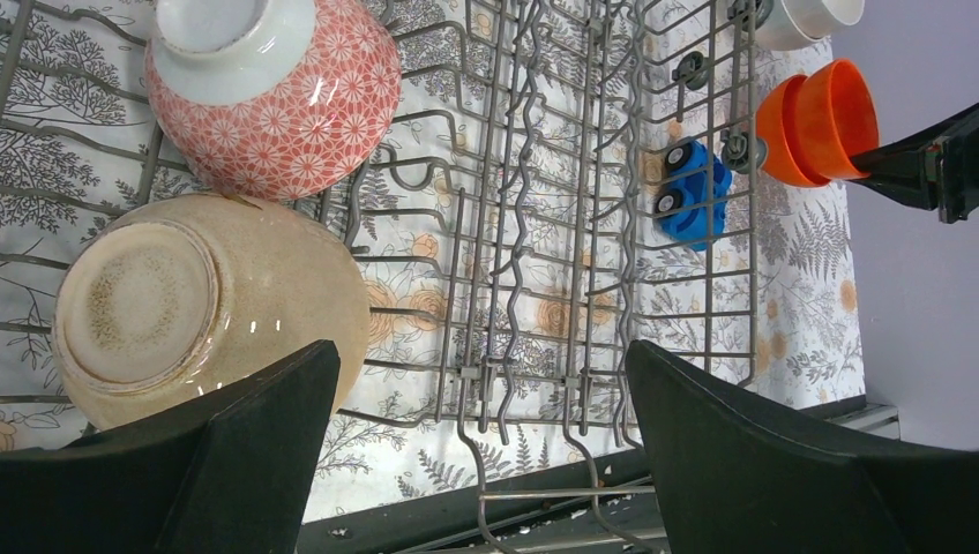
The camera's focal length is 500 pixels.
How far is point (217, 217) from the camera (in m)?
0.18
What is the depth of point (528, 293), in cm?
35.0
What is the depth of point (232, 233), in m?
0.17
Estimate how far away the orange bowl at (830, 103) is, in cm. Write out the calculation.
Physical size: about 10.5 cm
Opposite edges: (834, 61), (834, 178)
Size in the image = 178 - 61 = 117 px
Distance = focal length * physical size / size in the image = 500 * 10.5 / 117 = 44.9 cm
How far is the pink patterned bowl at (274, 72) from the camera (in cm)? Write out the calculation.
Physical size: about 10.3 cm
Opposite edges: (149, 100), (397, 100)
Size in the image = 397 - 149 = 248 px
Distance = focal length * physical size / size in the image = 500 * 10.3 / 248 = 20.8 cm
